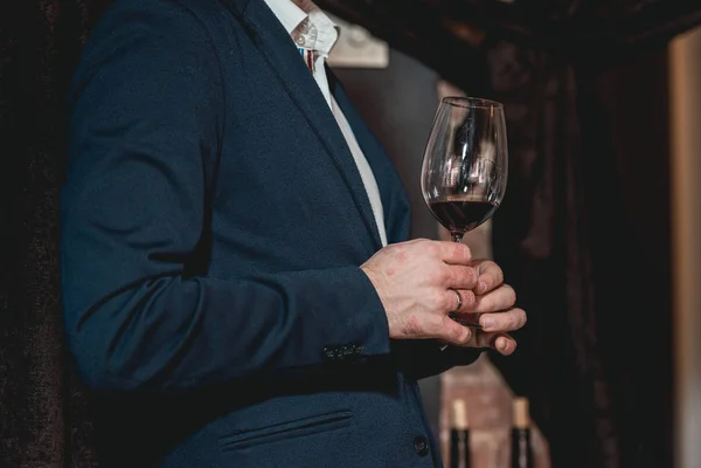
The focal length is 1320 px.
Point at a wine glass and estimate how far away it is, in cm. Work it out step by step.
Position in the image: (465, 163)
Edges: (456, 241), (473, 97)
Span in pixels = √((473 - 456)² + (241 - 97)²) = 145 px
True span ≈ 14.8 cm
Depth = focal length × true span / span in pixels = 1320 × 14.8 / 145 = 134.7 cm
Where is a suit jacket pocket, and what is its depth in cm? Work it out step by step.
Position in the image: (287, 429)
Edges: (220, 444), (352, 417)
Span in pixels = √((352 - 220)² + (444 - 417)²) = 135 px
True span ≈ 12.8 cm
Depth = focal length × true span / span in pixels = 1320 × 12.8 / 135 = 125.2 cm
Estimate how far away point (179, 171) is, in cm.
117.4
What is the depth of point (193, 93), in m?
1.206
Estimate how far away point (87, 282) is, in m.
1.149
